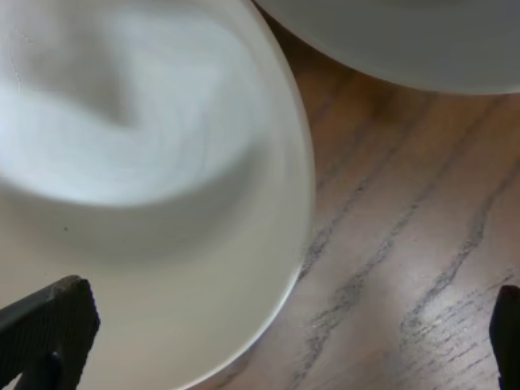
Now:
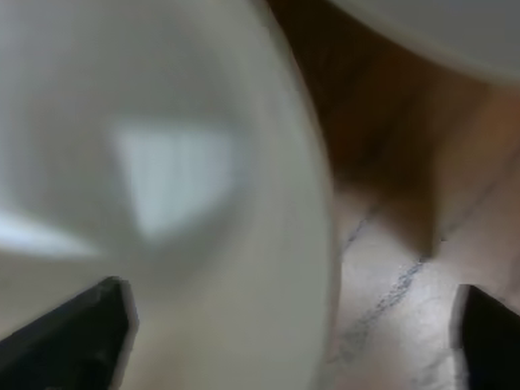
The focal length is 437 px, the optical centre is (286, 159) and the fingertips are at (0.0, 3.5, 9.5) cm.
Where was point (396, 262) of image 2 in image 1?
[379, 226]
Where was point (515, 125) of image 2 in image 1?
[459, 118]
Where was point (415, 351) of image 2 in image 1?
[401, 299]
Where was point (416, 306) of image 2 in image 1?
[398, 261]
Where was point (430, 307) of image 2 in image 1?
[409, 262]
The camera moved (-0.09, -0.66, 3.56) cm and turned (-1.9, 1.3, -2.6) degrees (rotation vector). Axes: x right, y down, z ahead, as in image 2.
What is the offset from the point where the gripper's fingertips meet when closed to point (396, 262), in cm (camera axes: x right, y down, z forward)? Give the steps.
Same point in image 1: (379, 226)
Lens distortion: small
Corrected for the turn = (379, 226) rotated by (1.9, -1.3, 2.6) degrees = (366, 215)
Disparity in y = 215 - 262 = -47 px
Pixels from centre = 215 - 159 = 56 px
Depth = (focal length × move down - pixels from centre × move ahead) / disparity = (437 × (-0.66) - 56 × 3.56) / (-47) = (-288.42 - 199.36) / (-47) = -487.78 / (-47) = 10.4 cm
Right of the camera = (x - centre x) × depth / focal length = (396 - 286) × 10.4 / 437 = 2.6 cm
Down from the camera = (y - centre y) × depth / focal length = (262 - 159) × 10.4 / 437 = 2.5 cm
Offset = (right, down, depth) - fingertips = (2.6, 2.5, 10.4) - (0.0, 3.5, 9.5) = (2.6, -1.0, 0.9) cm
Is that point where the fingertips would close? maybe
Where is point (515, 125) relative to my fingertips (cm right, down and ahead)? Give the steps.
Same point in image 1: (459, 118)
Lens distortion: small
Corrected for the turn = (459, 118) rotated by (1.9, -1.3, 2.6) degrees = (450, 111)
Disparity in x = 450 - 515 = -65 px
Pixels from centre = 450 - 286 = 164 px
Depth = (focal length × move right - pixels from centre × move ahead) / disparity = (437 × (-0.09) - 164 × 3.56) / (-65) = (-39.33 - 583.84) / (-65) = -623.17 / (-65) = 9.6 cm
Right of the camera = (x - centre x) × depth / focal length = (515 - 286) × 9.6 / 437 = 5.0 cm
Down from the camera = (y - centre y) × depth / focal length = (125 - 159) × 9.6 / 437 = -0.7 cm
Offset = (right, down, depth) - fingertips = (5.0, -0.7, 9.6) - (0.0, 3.5, 9.5) = (5.0, -4.2, 0.1) cm
Is that point where the fingertips would close? no
